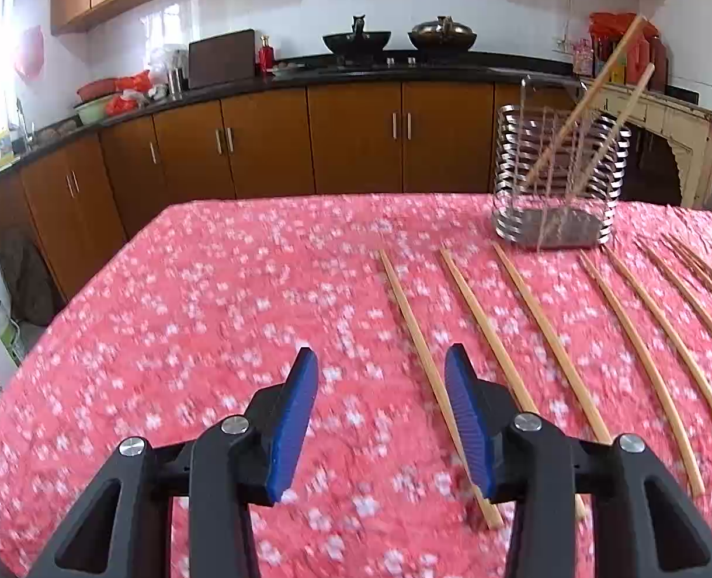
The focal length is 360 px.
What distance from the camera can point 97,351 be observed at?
0.24m

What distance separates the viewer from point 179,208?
0.46 m

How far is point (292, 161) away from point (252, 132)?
0.21 m

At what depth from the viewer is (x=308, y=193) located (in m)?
1.49

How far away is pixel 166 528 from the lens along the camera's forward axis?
6.0cm

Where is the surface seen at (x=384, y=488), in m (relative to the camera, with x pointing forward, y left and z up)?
(0.155, -0.012, -0.097)

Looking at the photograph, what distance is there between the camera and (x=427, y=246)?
33.9 centimetres

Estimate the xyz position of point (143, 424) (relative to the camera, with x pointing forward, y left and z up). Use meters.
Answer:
(0.186, 0.133, -0.086)

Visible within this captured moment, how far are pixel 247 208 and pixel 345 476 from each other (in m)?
0.36

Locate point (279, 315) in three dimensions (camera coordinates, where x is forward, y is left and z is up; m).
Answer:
(0.268, 0.058, -0.020)

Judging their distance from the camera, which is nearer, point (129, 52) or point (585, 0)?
point (585, 0)

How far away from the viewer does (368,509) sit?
14.6 cm

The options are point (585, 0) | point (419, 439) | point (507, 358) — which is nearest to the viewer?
point (419, 439)

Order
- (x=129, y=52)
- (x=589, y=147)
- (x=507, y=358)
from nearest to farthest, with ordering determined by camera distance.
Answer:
1. (x=507, y=358)
2. (x=589, y=147)
3. (x=129, y=52)

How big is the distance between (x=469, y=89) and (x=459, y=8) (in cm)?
69.9

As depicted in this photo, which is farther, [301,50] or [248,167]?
[301,50]

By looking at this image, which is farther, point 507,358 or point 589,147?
point 589,147

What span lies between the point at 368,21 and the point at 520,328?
1839 mm

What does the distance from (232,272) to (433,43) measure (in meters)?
1.44

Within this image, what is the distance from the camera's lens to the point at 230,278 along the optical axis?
31.4 centimetres

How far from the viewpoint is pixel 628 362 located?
0.19 metres

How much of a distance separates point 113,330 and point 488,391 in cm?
29.7

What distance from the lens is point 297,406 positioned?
0.316 ft
